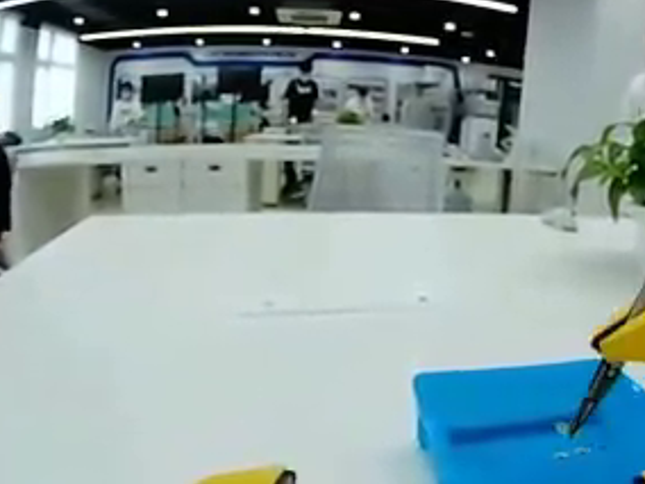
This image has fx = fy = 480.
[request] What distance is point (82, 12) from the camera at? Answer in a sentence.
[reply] The camera is 5.16 metres from point (82, 12).
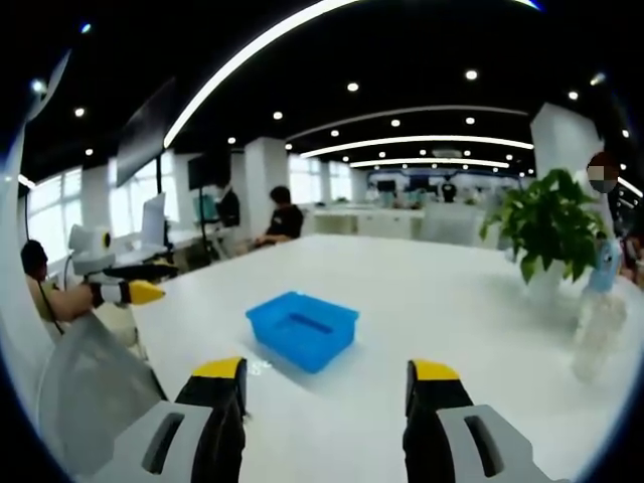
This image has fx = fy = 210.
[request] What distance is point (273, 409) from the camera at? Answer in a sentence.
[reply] The camera is 0.22 metres from point (273, 409).
